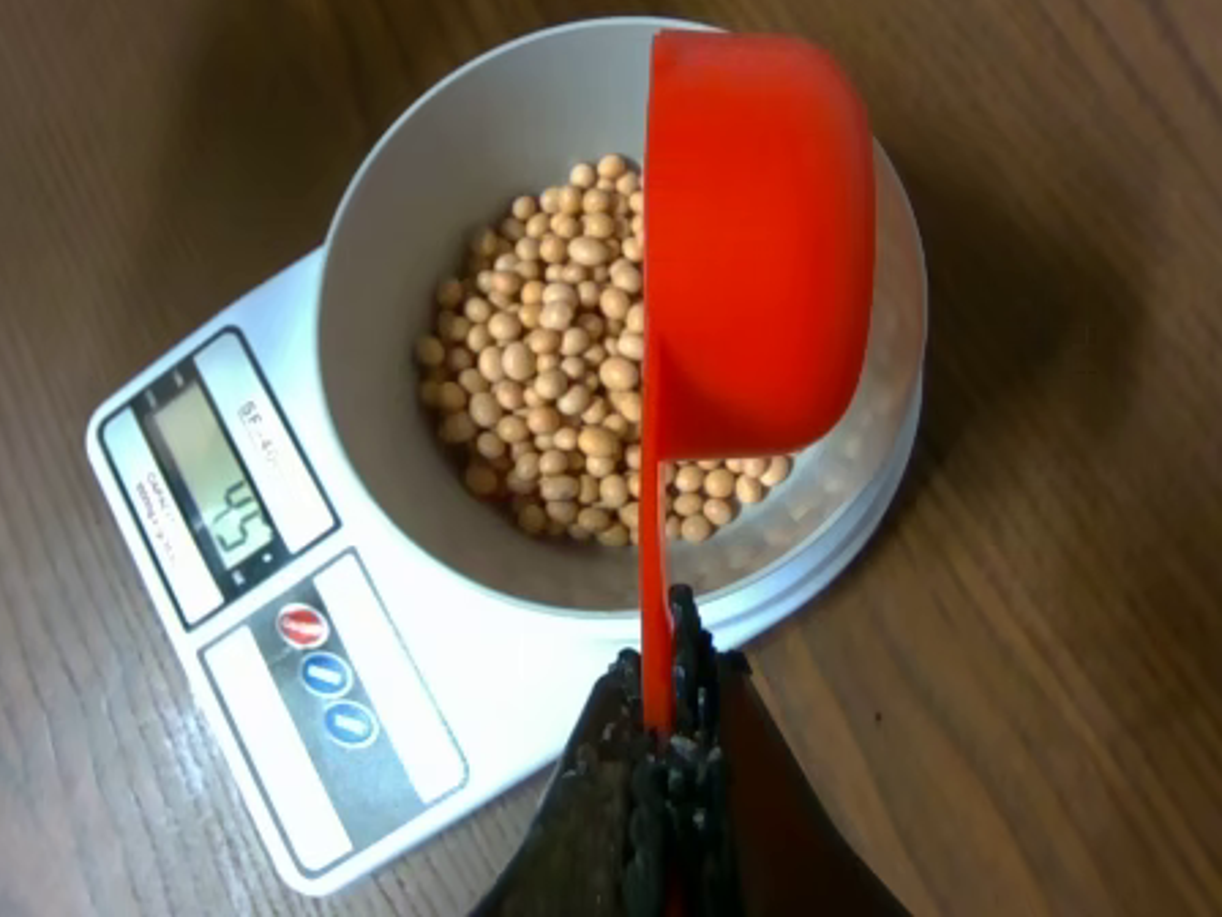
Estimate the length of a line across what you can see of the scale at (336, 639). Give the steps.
Physical size ≈ 15.2 cm
Edge pixels: (186, 338), (491, 794)
Apparent size = √((491 - 186)² + (794 - 338)²) = 549 px
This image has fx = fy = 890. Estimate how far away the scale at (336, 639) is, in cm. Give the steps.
Depth = focal length · physical size / apparent size = 890 · 15.2 / 549 = 24.6 cm
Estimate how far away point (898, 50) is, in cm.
26.0
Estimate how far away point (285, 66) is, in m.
0.285
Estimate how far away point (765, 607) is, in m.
0.209
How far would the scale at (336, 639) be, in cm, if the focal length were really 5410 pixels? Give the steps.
Depth = focal length · physical size / apparent size = 5410 · 15.2 / 549 = 149.8 cm
